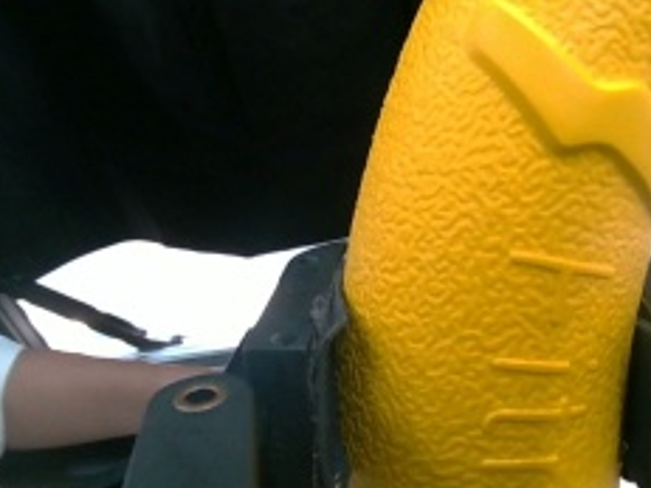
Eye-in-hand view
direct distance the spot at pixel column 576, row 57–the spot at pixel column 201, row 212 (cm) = 147.5
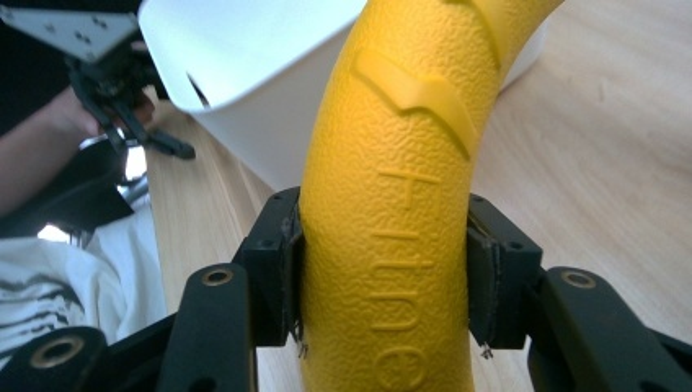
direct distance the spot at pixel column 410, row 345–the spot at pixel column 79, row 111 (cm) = 40.3
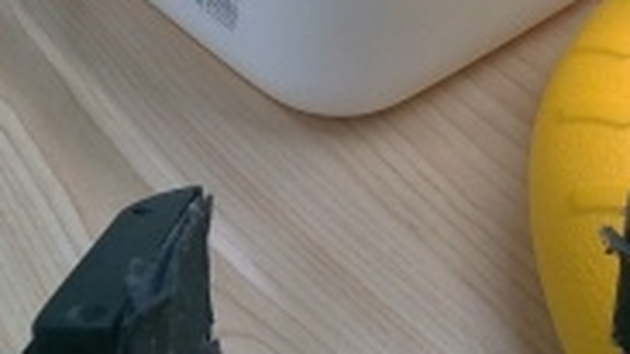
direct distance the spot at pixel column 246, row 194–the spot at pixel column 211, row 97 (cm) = 4.2
